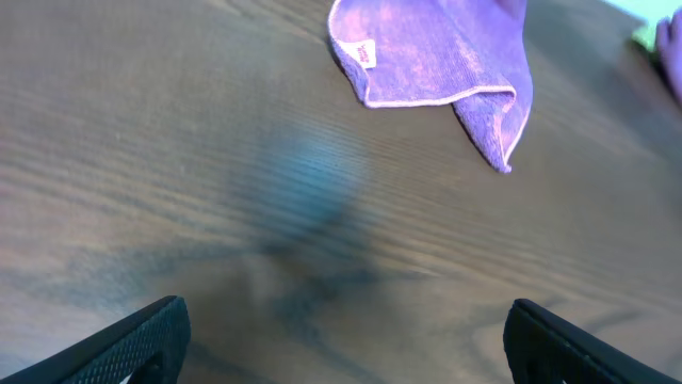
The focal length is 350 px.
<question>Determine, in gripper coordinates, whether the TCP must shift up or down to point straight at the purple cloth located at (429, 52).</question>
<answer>Shift up.</answer>
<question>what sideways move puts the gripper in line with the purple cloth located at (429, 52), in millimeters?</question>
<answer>80 millimeters to the right, roughly.</answer>
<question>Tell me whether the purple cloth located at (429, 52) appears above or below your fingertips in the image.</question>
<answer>In the image, the purple cloth located at (429, 52) is above the fingertips.</answer>
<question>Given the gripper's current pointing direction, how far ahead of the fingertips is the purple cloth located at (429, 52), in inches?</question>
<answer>10.8 inches or so.</answer>
